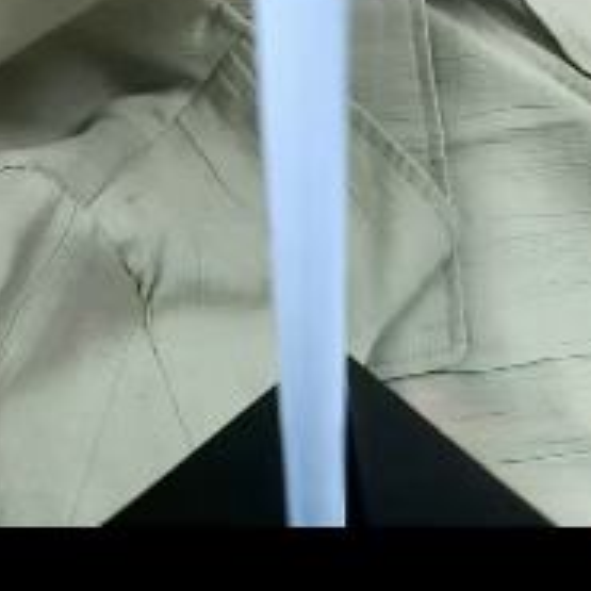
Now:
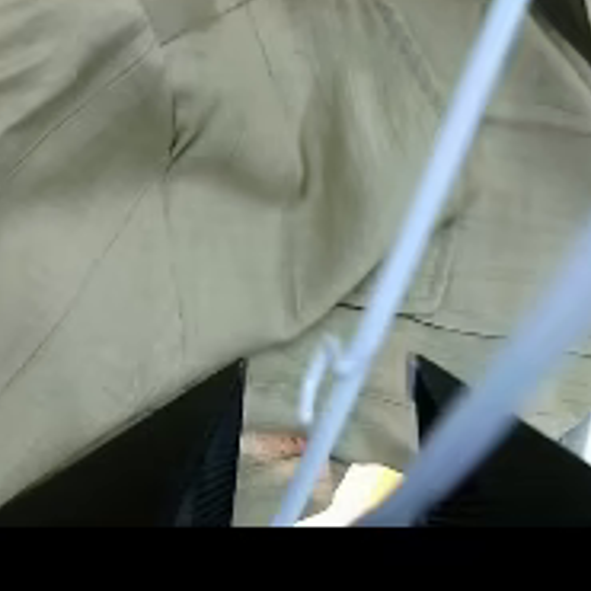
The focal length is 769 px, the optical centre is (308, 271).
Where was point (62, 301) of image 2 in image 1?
[77, 478]
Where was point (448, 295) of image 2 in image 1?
[472, 336]
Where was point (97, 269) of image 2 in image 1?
[102, 435]
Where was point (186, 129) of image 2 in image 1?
[145, 272]
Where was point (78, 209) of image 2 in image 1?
[65, 384]
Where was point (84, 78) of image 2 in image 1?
[22, 266]
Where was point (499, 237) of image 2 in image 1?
[508, 259]
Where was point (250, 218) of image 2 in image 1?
[240, 332]
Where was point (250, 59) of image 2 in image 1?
[190, 178]
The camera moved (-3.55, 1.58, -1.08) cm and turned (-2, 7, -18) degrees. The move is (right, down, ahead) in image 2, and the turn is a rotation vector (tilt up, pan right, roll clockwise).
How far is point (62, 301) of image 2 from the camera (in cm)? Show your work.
Match in image 1: (77, 478)
Lens distortion: small
Corrected for the turn = (77, 478) rotated by (2, -7, 18) degrees = (-78, 360)
Disparity in x = -78 − 62 = -140 px
Pixels from centre = -78 − 308 = -386 px
Depth = (focal length × move right − pixels from centre × move ahead) ÷ disparity = (769 × (-3.55) − (-386) × (-1.08)) ÷ (-140) = (-2729.95 − 416.88) ÷ (-140) = -3146.83 ÷ (-140) = 22.5 cm
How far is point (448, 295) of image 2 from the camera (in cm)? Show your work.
Match in image 1: (472, 336)
Lens distortion: small
Corrected for the turn = (472, 336) rotated by (2, -7, 18) degrees = (354, 341)
Disparity in x = 354 − 448 = -94 px
Pixels from centre = 354 − 308 = 46 px
Depth = (focal length × move right − pixels from centre × move ahead) ÷ disparity = (769 × (-3.55) − 46 × (-1.08)) ÷ (-94) = (-2729.95 − (-49.68)) ÷ (-94) = -2680.27 ÷ (-94) = 28.5 cm
